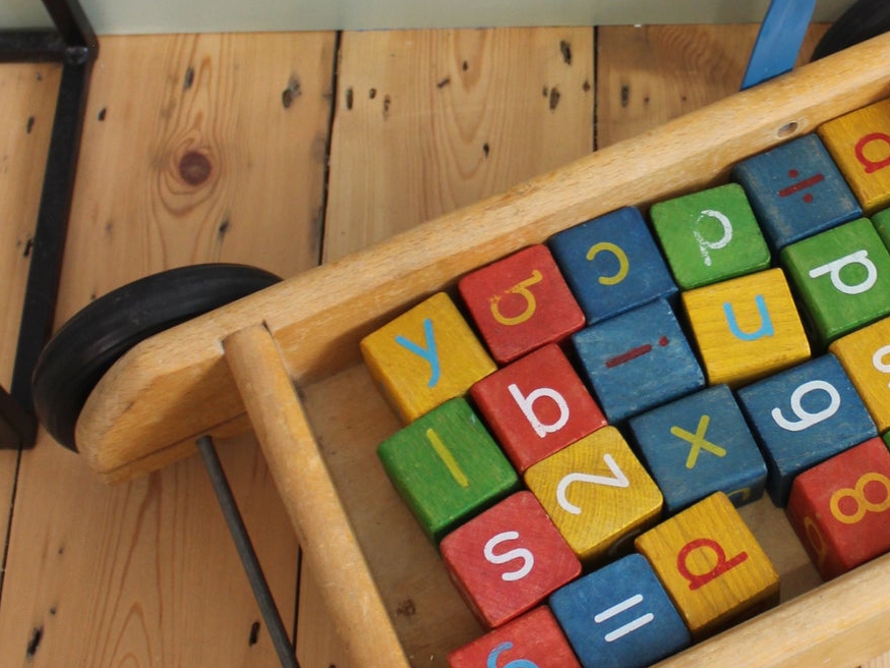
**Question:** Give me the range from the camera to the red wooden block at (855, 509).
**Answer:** Approx. 86.5 cm

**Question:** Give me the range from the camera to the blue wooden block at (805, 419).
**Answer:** Approx. 88.5 cm

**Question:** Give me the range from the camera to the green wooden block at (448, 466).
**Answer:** Approx. 86.9 cm

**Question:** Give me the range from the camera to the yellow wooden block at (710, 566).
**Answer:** Approx. 85.7 cm

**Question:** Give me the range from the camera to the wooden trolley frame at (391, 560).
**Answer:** Approx. 87.9 cm

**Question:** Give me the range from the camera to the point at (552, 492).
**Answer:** Approx. 86.7 cm

